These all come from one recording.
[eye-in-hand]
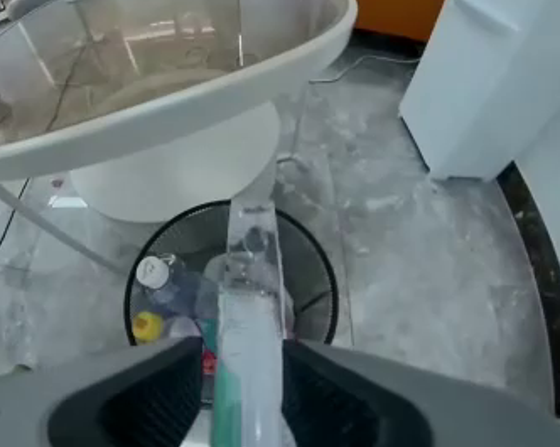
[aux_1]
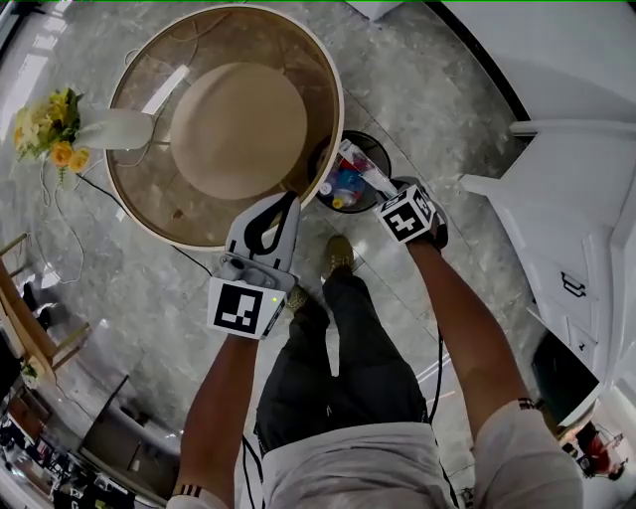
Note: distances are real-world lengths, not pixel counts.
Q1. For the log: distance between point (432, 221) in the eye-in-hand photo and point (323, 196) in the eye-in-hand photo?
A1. roughly 0.324m

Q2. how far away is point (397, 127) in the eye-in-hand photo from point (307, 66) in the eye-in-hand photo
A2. It's about 0.825m.

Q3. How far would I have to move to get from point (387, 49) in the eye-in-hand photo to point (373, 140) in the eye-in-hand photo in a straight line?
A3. Estimated: 0.776m.

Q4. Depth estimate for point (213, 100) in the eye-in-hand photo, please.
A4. Close to 0.140m.

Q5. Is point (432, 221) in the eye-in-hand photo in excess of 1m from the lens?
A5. Nope.

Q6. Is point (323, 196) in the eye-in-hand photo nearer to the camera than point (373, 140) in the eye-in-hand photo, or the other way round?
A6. Pretty sure it's point (323, 196) in the eye-in-hand photo.

